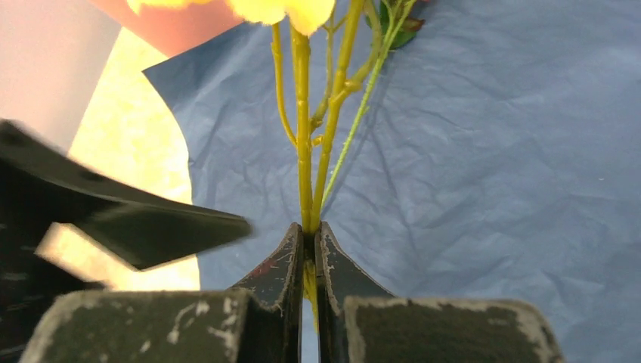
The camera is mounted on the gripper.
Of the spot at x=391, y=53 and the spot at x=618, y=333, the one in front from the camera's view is the spot at x=618, y=333.
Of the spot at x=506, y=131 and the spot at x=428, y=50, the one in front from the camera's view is the spot at x=506, y=131.
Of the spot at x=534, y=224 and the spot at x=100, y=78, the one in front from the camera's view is the spot at x=534, y=224.
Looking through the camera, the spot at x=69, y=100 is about 0.650 m away.
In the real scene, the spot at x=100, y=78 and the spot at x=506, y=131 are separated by 0.718 m, point to point.
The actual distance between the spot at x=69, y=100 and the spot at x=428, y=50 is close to 0.694 m.
